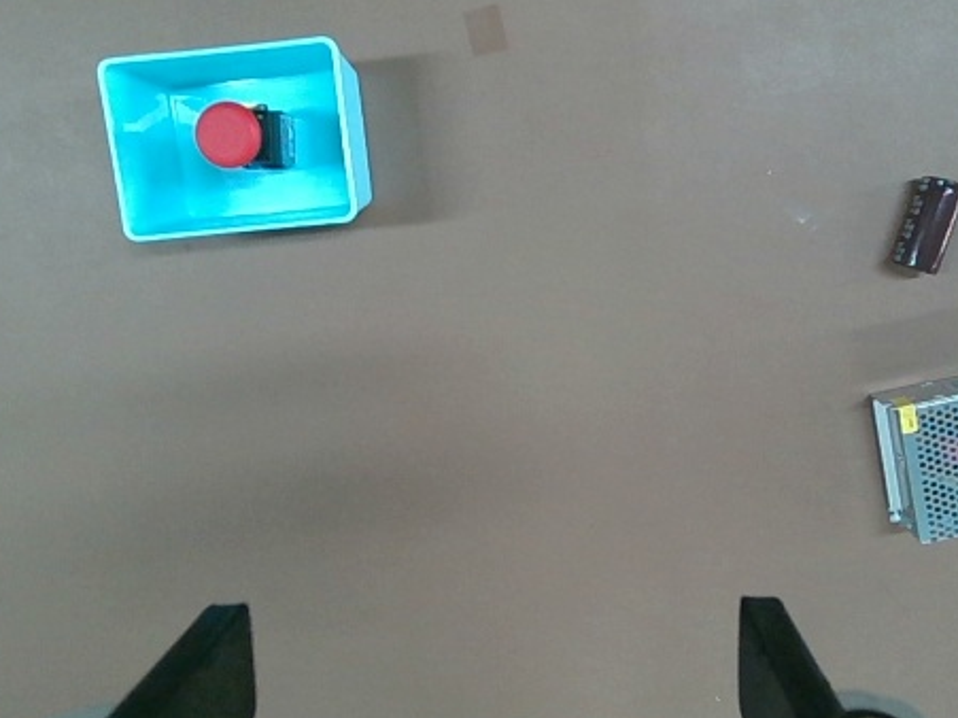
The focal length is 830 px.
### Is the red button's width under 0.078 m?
Yes.

